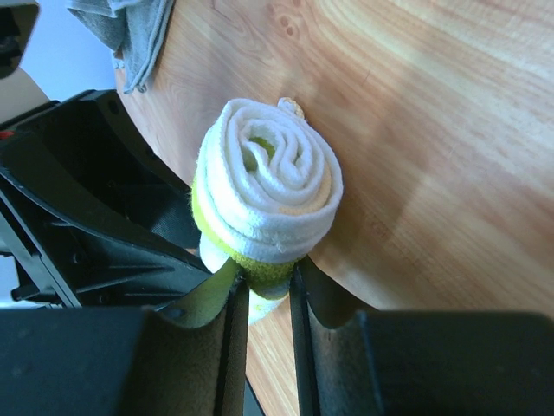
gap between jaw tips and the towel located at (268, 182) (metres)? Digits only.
0.053
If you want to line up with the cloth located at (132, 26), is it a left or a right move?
left
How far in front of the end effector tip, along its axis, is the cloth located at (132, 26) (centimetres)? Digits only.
23.0
